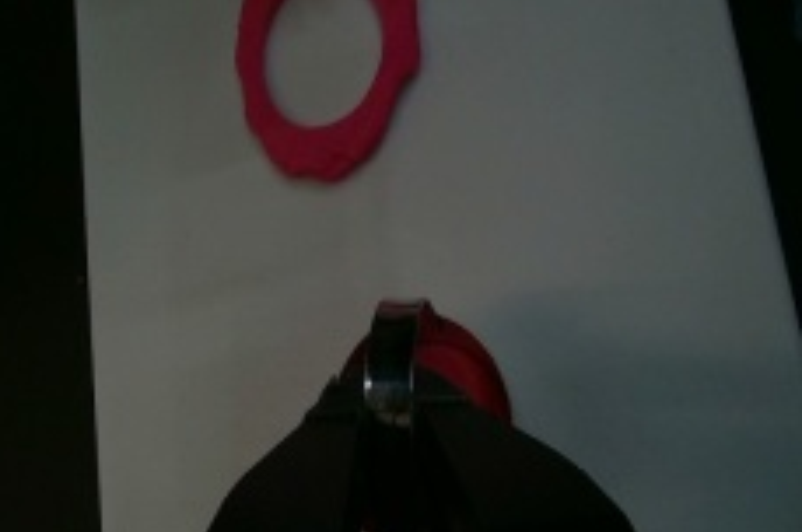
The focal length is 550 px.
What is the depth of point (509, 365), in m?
0.185
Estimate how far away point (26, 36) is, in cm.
26.0
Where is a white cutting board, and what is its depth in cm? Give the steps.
Position in the image: (569, 173)
Opposite edges: (93, 276), (775, 242)
Size in pixels = sqrt((775 - 93)^2 + (276 - 242)^2) = 683 px
Real size ≈ 25.1 cm
Depth = focal length * real size / size in pixels = 550 * 25.1 / 683 = 20.2 cm
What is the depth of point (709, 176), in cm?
17.5
